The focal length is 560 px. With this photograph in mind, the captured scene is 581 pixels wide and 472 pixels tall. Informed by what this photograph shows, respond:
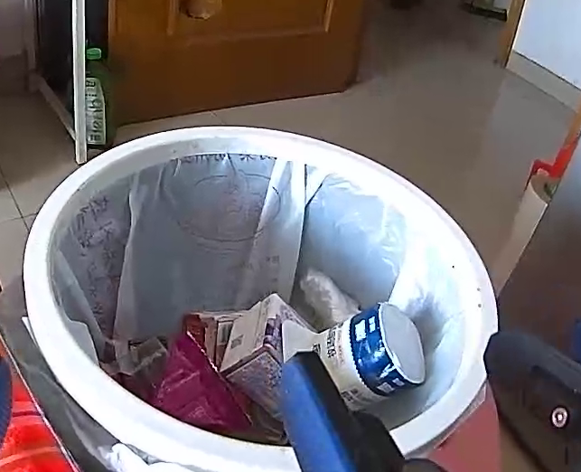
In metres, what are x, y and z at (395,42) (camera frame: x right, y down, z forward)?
(0.478, -0.802, 2.259)

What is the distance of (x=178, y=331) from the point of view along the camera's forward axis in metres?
0.384

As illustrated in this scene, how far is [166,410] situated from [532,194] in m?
0.894

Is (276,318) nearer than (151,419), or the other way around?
(151,419)

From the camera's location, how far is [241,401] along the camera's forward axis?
303mm

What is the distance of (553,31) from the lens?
215.5cm

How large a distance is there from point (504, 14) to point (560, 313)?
3.081 m

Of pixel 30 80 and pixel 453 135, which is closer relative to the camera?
pixel 30 80

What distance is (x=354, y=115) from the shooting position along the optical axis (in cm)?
160.9

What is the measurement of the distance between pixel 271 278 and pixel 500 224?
1.084 metres

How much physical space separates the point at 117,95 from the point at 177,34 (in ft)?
0.673

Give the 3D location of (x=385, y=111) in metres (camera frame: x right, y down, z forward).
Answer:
(0.302, -0.372, 1.673)

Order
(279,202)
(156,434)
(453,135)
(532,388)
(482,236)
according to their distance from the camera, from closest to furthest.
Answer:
(532,388)
(156,434)
(279,202)
(482,236)
(453,135)

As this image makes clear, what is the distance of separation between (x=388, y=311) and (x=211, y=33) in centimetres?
116.6

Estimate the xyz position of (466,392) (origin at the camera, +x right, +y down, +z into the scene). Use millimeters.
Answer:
(80, 67, 230)

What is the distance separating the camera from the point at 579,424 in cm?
12.0

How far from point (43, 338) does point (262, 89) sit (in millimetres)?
1370

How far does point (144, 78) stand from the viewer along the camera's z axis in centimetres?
125.6

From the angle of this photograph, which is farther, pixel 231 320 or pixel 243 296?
pixel 243 296

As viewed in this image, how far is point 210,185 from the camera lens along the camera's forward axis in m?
0.366

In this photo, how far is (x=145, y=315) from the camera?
37.0cm

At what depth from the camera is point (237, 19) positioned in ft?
4.335

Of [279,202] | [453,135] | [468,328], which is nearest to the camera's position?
[468,328]
